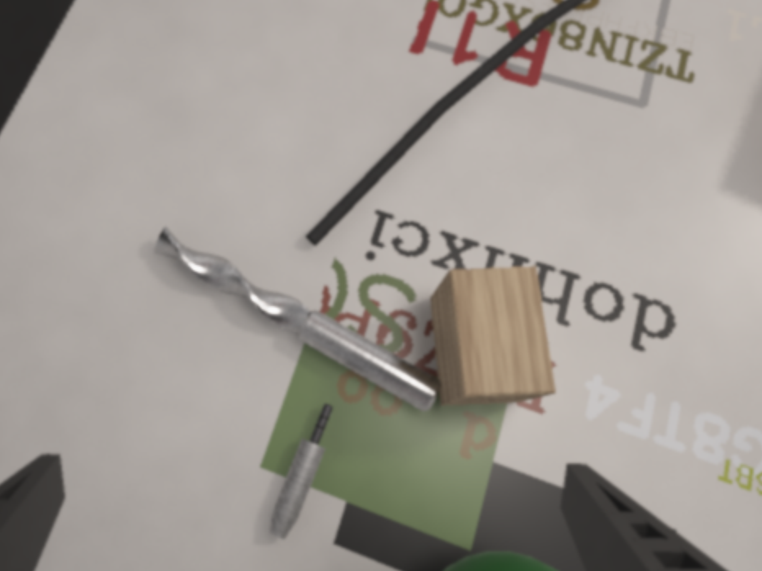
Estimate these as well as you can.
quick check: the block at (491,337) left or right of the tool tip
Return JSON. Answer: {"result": "right"}
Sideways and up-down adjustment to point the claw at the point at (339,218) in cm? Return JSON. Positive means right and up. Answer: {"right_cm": 1.0, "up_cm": 1.2}
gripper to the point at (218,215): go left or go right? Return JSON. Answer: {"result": "left"}
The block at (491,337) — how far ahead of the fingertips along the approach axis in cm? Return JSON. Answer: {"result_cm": 7.6}
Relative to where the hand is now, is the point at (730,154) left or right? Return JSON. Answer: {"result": "right"}
